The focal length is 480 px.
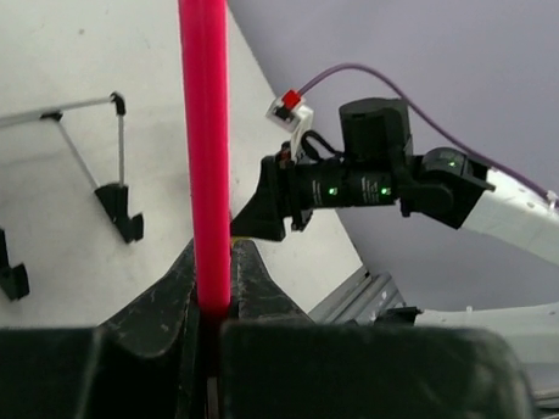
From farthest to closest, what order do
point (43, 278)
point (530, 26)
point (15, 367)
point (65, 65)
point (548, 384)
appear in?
point (548, 384) > point (530, 26) > point (65, 65) > point (43, 278) > point (15, 367)

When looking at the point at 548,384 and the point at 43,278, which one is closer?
the point at 43,278

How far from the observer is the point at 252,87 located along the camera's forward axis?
875mm

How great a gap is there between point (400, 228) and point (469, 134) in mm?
215

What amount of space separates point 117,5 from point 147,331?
716 mm

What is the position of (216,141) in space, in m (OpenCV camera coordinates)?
(-0.010, -0.010, 0.074)

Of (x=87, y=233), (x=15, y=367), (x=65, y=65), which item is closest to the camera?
(x=15, y=367)

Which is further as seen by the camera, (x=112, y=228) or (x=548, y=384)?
(x=548, y=384)

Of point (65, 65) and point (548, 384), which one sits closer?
point (65, 65)

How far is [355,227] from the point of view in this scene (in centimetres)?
97.2

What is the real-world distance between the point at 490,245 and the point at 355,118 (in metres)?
0.486

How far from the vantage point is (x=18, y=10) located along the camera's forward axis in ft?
1.764

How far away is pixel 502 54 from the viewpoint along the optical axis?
2.523 ft

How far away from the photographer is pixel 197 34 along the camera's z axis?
0.063m

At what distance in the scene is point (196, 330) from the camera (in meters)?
0.088

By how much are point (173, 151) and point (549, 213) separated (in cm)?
44.8

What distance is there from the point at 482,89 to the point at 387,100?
0.363 m

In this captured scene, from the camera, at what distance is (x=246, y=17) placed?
0.963 meters

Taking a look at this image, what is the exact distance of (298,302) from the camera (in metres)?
0.727

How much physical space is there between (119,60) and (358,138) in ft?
1.158

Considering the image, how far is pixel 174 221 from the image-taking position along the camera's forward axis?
599mm

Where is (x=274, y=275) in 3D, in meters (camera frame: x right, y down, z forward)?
(-0.008, 0.097, 0.707)

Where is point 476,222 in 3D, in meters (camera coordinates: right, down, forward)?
(0.200, 0.013, 0.503)
